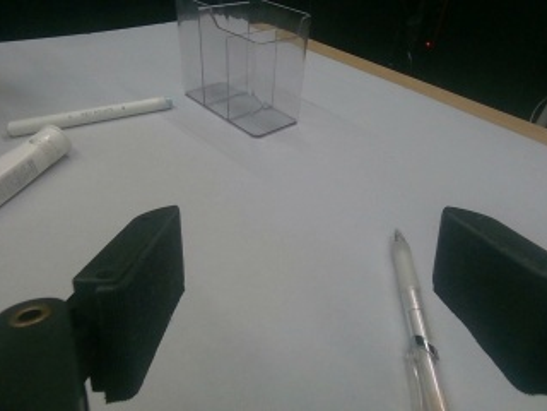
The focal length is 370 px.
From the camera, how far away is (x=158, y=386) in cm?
16.6

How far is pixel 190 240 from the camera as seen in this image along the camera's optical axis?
0.782ft

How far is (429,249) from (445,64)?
79.43 inches

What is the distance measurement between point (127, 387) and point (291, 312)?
143mm

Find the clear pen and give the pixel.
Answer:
(417,315)

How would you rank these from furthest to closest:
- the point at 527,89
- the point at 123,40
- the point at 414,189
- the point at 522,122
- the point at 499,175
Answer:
1. the point at 527,89
2. the point at 123,40
3. the point at 522,122
4. the point at 499,175
5. the point at 414,189

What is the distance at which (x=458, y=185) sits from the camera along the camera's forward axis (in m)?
0.313

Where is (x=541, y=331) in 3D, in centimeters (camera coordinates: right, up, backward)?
(4.8, -2.3, -6.7)

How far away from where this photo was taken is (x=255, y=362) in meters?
0.179

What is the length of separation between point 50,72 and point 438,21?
2041 millimetres

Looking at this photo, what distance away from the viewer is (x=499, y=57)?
163.6cm

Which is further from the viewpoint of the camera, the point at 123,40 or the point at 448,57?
the point at 448,57

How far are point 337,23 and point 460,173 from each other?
1400 mm

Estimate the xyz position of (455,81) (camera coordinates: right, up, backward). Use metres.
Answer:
(0.926, 0.632, -1.896)

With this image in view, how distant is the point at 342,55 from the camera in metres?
0.628

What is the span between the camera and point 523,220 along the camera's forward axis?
0.934 feet

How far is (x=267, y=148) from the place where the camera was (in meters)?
0.336

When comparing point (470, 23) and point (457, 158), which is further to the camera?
point (470, 23)
